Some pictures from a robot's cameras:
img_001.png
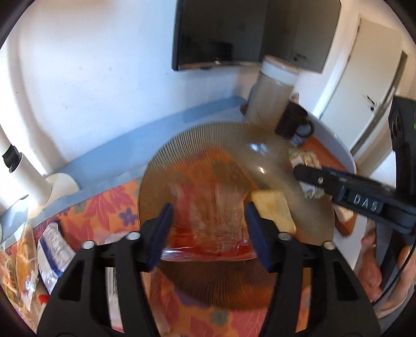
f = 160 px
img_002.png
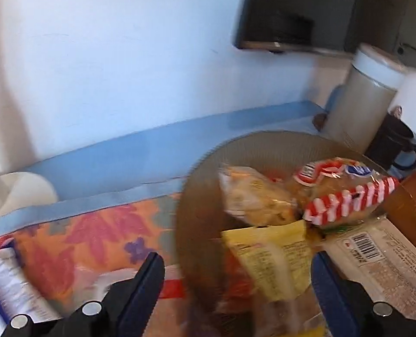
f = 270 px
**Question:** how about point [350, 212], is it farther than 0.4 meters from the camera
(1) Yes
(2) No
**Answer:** (2) No

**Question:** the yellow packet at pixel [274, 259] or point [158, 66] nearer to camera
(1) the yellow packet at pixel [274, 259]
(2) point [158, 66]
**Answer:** (1) the yellow packet at pixel [274, 259]

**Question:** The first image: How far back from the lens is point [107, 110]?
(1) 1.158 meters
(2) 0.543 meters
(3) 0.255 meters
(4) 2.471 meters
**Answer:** (3) 0.255 meters

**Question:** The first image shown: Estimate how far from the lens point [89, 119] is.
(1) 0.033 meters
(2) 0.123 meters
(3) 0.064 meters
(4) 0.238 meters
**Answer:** (4) 0.238 meters

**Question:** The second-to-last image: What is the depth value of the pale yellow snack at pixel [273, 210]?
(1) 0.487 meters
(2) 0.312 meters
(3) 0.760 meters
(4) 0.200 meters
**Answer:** (4) 0.200 meters

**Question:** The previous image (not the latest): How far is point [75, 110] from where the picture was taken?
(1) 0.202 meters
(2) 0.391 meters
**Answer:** (1) 0.202 meters

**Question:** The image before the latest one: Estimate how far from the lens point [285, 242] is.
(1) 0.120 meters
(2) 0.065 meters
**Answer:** (2) 0.065 meters

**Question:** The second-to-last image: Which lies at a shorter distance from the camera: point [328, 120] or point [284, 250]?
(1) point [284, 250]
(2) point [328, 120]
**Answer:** (1) point [284, 250]

